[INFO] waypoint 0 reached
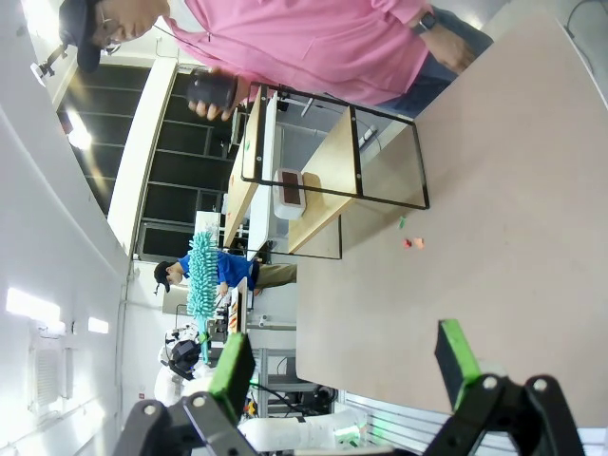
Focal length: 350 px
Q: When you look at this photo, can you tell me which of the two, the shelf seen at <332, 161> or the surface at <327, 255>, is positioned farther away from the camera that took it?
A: surface at <327, 255>
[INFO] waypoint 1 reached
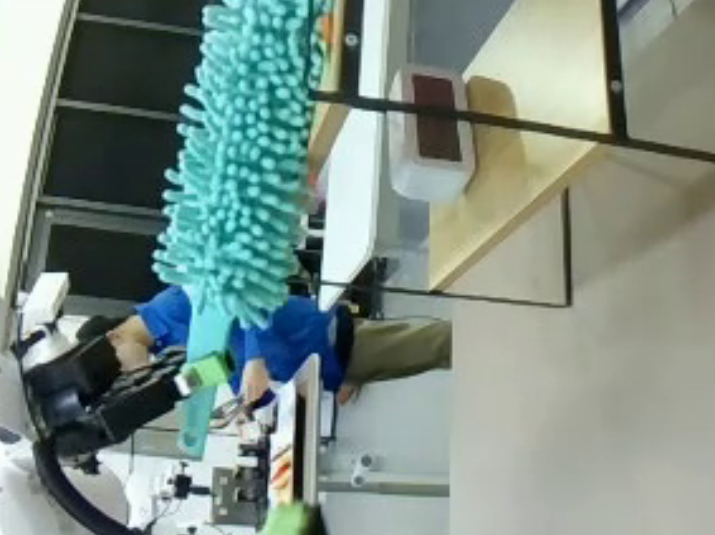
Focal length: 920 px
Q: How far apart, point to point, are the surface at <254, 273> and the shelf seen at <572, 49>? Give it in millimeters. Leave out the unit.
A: 271
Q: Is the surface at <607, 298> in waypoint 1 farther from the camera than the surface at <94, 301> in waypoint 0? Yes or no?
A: No.
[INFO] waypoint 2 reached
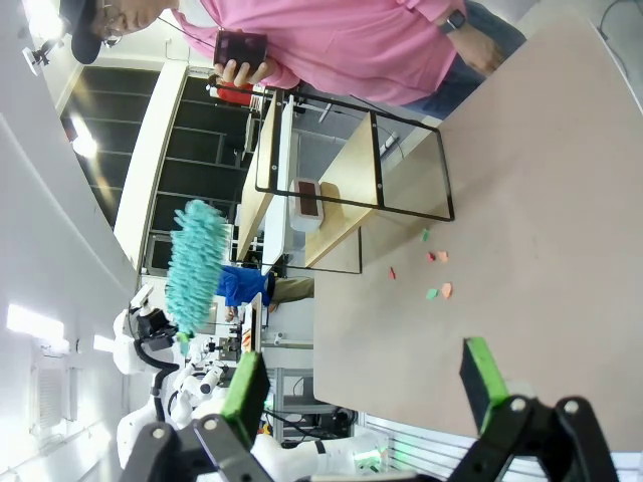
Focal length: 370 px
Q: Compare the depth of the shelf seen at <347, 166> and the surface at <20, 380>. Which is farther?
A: surface at <20, 380>
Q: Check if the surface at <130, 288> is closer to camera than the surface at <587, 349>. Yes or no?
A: No.
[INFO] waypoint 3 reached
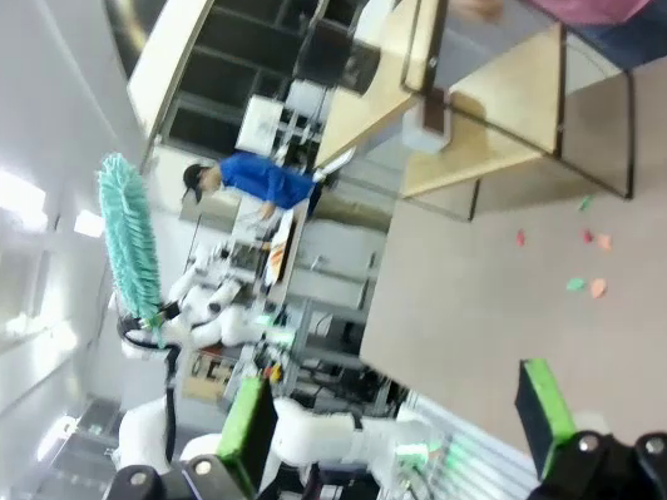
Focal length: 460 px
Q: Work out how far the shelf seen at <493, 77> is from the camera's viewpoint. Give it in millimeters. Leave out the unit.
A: 616
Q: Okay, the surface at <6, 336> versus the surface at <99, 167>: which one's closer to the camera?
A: surface at <6, 336>
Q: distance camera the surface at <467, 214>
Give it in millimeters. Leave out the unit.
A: 886
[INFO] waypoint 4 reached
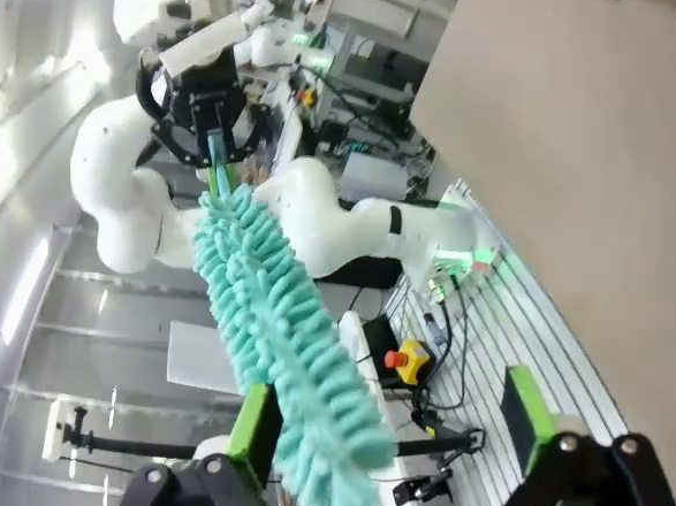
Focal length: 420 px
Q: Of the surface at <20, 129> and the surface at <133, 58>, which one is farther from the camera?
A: surface at <133, 58>
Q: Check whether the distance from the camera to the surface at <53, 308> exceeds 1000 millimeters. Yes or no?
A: Yes.
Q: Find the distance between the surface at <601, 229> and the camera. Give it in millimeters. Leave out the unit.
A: 389
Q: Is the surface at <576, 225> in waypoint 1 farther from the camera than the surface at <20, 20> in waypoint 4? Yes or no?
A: No.
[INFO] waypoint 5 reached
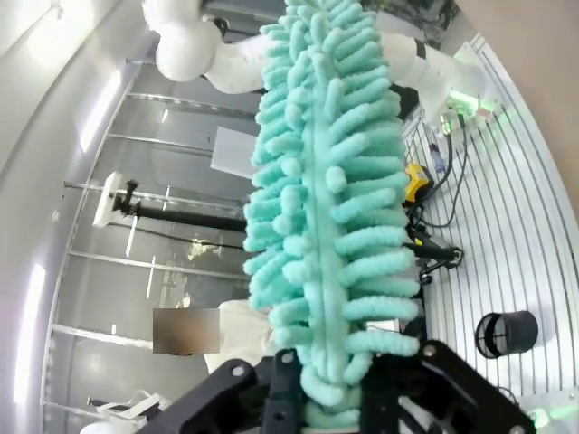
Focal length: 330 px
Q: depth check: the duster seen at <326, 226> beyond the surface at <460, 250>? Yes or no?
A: No.
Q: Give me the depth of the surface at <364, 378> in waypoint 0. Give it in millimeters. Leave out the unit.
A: 757
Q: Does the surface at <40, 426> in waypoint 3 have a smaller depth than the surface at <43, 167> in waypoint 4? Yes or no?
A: No.
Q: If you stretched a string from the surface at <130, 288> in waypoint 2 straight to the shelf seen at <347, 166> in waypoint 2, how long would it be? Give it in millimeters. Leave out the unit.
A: 5113
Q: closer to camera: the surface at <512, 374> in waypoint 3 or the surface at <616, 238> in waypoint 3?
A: surface at <616, 238> in waypoint 3
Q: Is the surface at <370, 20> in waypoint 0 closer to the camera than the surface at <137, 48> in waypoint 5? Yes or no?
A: Yes.
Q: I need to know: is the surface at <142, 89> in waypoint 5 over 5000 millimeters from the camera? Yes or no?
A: No.
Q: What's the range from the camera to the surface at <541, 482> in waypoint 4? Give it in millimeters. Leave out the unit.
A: 78
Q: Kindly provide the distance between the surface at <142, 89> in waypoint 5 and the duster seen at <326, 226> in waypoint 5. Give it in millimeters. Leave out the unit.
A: 3436
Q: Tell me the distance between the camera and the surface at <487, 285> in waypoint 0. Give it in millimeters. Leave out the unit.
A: 467
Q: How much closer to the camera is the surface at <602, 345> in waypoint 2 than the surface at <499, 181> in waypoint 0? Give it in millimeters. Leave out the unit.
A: 142
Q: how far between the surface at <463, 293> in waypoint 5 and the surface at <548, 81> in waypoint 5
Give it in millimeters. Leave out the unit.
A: 435
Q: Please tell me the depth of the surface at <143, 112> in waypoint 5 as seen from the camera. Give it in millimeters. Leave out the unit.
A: 2842
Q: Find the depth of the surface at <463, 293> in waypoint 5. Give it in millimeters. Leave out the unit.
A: 591
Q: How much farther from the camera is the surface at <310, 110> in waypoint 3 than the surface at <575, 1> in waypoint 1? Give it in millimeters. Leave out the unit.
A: 3895
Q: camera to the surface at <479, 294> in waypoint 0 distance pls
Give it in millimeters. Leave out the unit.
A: 480
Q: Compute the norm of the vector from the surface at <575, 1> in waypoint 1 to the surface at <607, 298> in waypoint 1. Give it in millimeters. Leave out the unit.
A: 334
